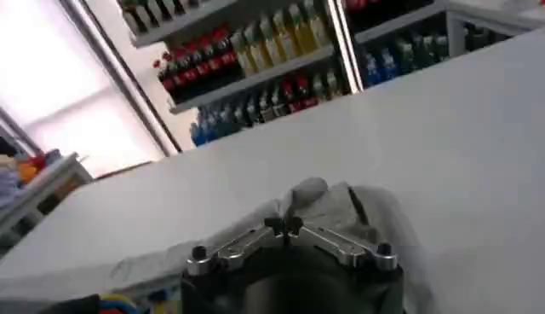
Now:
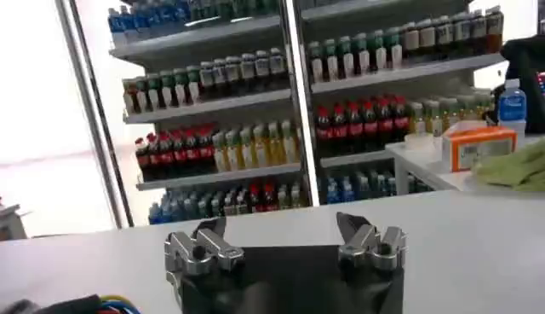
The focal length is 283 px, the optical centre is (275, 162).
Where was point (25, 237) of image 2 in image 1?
[91, 179]
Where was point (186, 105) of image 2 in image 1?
[193, 8]
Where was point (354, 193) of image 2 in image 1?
[398, 65]
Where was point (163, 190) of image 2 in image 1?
[196, 109]
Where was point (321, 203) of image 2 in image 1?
[363, 84]
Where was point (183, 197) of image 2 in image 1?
[218, 111]
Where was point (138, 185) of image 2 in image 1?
[171, 110]
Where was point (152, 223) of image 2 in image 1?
[196, 144]
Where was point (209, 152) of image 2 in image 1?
[231, 57]
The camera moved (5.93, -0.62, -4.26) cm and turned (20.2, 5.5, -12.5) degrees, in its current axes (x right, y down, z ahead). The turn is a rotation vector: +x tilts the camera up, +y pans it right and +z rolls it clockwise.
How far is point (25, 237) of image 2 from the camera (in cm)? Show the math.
Match in image 1: (91, 179)
Lens distortion: small
Corrected for the turn = (91, 179) rotated by (-20.2, -5.5, 12.5) degrees = (25, 239)
Disparity in y = 239 - 237 = 2 px, too small to triangulate
Depth ≈ 242.4 cm
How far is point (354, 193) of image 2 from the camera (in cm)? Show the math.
Match in image 1: (398, 65)
Lens distortion: small
Corrected for the turn = (398, 65) rotated by (-20.2, -5.5, 12.5) degrees = (369, 193)
Disparity in x = 369 - 354 = 15 px
Pixels from centre = 369 - 275 = 94 px
Depth = (focal length × move right - pixels from centre × move ahead) / disparity = (283 × 5.93 - 94 × (-4.26)) / 15 = (1678.19 - (-400.44)) / 15 = 2078.63 / 15 = 138.6 cm
